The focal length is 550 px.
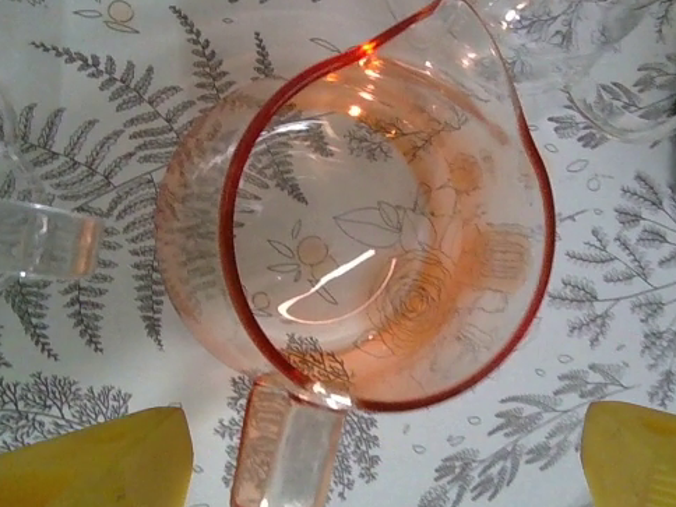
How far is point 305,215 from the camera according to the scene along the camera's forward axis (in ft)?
0.64

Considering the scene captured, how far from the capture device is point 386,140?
200mm

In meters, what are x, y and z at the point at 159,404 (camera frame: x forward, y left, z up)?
(0.184, 0.058, -0.049)

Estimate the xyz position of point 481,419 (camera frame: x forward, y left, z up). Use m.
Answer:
(0.214, -0.057, -0.066)

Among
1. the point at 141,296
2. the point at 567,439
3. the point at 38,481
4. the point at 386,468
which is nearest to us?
the point at 38,481

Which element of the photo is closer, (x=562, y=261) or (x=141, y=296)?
(x=141, y=296)

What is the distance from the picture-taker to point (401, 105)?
7.92 inches

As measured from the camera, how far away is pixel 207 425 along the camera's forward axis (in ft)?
0.62

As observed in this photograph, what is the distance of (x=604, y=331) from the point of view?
229 millimetres

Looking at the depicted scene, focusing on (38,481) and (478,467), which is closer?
(38,481)

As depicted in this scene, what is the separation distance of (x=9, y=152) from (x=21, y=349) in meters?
0.06

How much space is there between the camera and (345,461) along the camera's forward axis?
20.1cm

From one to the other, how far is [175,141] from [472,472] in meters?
0.17

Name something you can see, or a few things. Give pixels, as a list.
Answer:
- rounded pink glass jug (358, 257)

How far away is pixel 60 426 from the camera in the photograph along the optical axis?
0.580 feet

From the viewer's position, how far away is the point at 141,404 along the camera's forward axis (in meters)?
0.18

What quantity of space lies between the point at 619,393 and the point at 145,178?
0.21 metres
